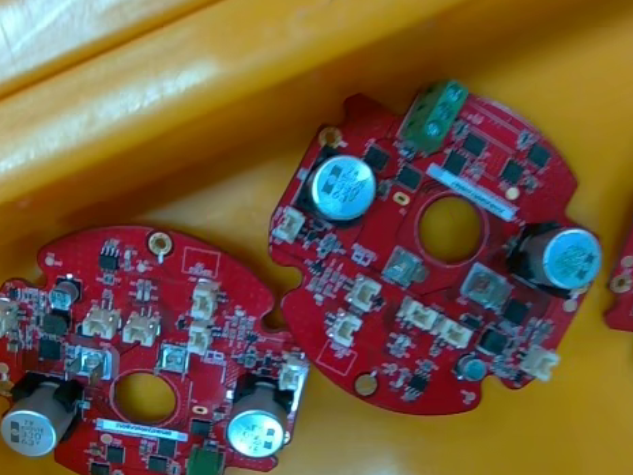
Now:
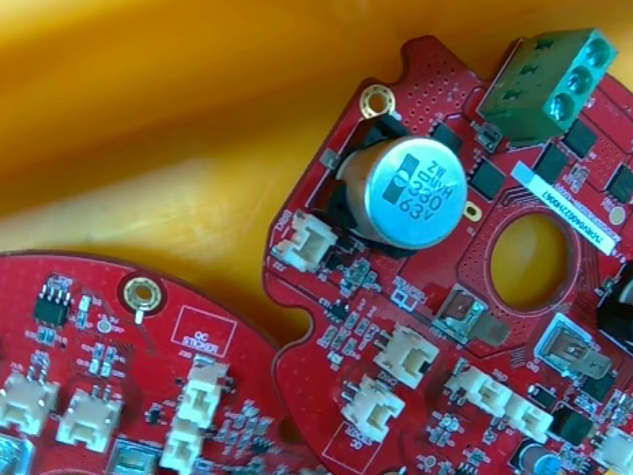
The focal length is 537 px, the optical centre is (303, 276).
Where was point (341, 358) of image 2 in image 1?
[322, 297]
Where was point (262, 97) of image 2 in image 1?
[264, 141]
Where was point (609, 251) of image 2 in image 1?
[509, 218]
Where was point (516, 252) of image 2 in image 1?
[443, 224]
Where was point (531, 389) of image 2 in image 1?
[462, 317]
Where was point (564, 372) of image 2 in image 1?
[486, 304]
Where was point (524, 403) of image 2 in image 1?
[447, 321]
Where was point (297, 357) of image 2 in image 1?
[295, 298]
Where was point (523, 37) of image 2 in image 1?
[423, 85]
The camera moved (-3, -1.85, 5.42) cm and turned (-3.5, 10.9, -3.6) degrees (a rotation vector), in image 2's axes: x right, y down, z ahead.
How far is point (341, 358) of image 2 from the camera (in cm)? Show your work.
In image 1: (322, 297)
Lens distortion: small
Without the rotation = (322, 297) rotated by (3.5, -10.9, 3.6) degrees = (219, 262)
Parallax in x = 219 − 341 = -122 px
Pixels from centre = 219 − 303 = -84 px
Depth = (focal length × move right − pixels from centre × move ahead) / parallax = (537 × (-3) − (-84) × 5.42) / (-122) = (-1611 − (-455.28)) / (-122) = -1155.72 / (-122) = 9.5 cm
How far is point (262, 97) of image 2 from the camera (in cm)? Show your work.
In image 1: (264, 141)
Lens distortion: small
Without the rotation = (264, 141) rotated by (3.5, -10.9, 3.6) degrees = (167, 95)
Parallax in x = 167 − 262 = -95 px
Pixels from centre = 167 − 303 = -136 px
Depth = (focal length × move right − pixels from centre × move ahead) / parallax = (537 × (-3) − (-136) × 5.42) / (-95) = (-1611 − (-737.12)) / (-95) = -873.88 / (-95) = 9.2 cm
